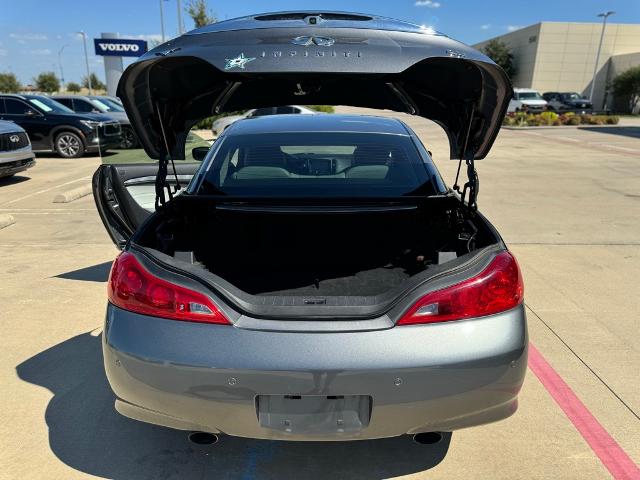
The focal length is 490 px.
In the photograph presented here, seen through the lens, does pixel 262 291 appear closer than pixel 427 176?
Yes

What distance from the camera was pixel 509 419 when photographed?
257cm

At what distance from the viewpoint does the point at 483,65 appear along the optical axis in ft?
6.78

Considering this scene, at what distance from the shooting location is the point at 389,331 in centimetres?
183

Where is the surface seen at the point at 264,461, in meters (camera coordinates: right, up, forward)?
(-0.26, -1.02, 2.28)

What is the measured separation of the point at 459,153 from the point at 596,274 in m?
2.56

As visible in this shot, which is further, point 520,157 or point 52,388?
point 520,157

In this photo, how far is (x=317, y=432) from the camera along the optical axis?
185 cm

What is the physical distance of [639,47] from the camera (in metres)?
51.3

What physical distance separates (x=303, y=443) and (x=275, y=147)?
1.86 metres

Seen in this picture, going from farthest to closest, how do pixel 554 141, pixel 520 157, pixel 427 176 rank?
pixel 554 141 → pixel 520 157 → pixel 427 176

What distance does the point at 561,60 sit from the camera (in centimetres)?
5094

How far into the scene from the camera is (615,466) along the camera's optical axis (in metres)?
2.23

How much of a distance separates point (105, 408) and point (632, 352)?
10.7 feet

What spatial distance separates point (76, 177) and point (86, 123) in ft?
11.8

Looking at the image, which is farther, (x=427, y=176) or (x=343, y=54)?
(x=427, y=176)

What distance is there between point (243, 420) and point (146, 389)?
15.8 inches

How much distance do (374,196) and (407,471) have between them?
1.47m

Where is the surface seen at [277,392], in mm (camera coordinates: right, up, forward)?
(-154, -554, 1793)

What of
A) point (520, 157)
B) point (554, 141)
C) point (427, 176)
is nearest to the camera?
point (427, 176)

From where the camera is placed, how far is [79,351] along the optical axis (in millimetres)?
3229

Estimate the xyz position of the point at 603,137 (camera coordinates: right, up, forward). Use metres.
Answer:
(12.08, 4.37, 21.05)

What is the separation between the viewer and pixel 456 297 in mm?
1916
